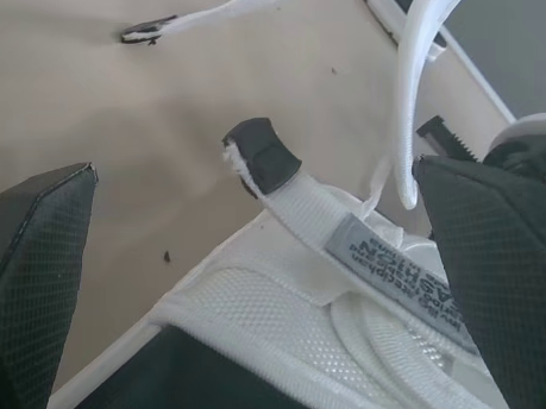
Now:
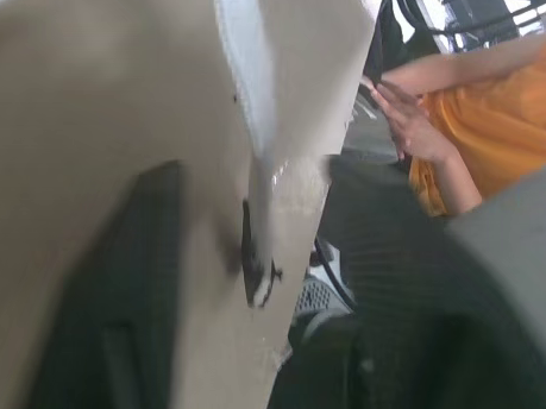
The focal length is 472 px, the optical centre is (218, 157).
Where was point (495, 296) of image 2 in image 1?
on the gripper
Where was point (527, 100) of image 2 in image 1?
out of view
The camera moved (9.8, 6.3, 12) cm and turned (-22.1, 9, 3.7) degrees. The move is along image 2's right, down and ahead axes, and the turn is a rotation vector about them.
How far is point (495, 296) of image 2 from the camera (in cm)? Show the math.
In image 1: it moves with the camera, so can't triangulate
Estimated depth ≈ 6.4 cm
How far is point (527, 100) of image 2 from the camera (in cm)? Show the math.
In image 1: out of view, so can't triangulate
Estimated depth ≈ 87.8 cm
